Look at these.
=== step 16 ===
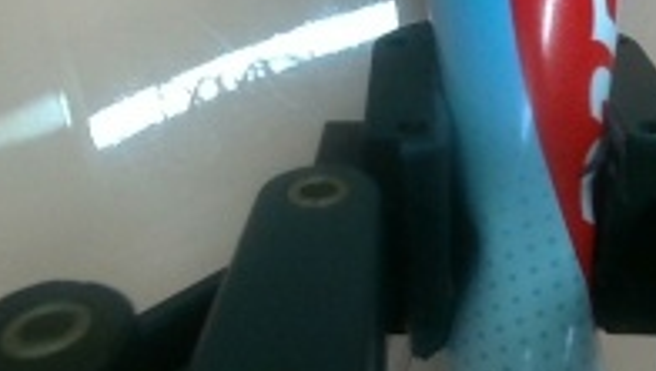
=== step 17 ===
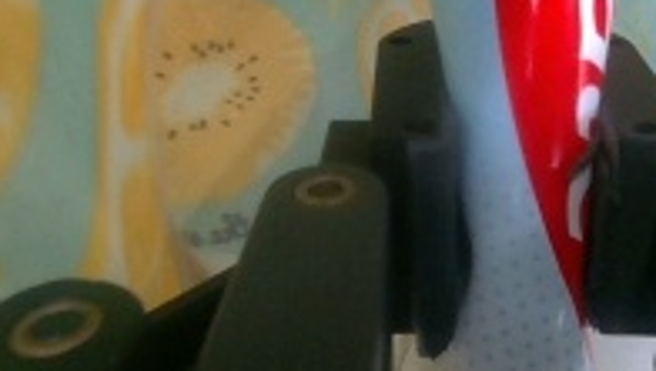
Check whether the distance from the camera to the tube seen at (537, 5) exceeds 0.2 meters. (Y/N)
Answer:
N
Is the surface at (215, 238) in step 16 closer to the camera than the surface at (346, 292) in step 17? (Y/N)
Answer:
N
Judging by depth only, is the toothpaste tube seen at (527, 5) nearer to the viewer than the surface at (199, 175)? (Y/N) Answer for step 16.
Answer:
Y
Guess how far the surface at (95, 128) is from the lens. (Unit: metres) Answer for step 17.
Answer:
0.147 meters
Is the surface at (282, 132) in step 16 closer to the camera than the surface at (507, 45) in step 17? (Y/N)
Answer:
N
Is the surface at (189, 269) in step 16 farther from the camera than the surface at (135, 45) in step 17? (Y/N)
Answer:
N
